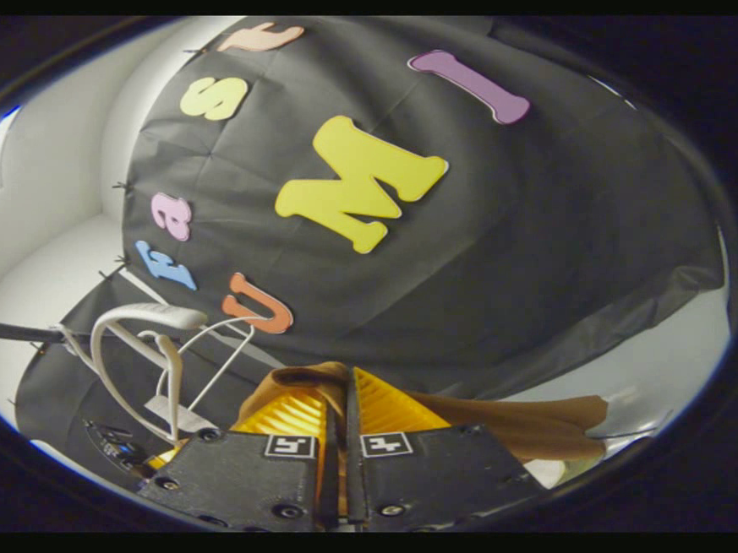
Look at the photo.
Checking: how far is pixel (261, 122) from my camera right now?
about 0.496 metres
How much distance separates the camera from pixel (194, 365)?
about 0.787 metres
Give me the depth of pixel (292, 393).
about 0.108 metres
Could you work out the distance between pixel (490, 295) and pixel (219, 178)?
about 0.847 metres
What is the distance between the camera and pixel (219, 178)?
about 0.606 metres
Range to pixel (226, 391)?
about 0.793 metres
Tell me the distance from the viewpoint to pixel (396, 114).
about 0.463 metres
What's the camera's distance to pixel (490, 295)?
about 0.721 metres
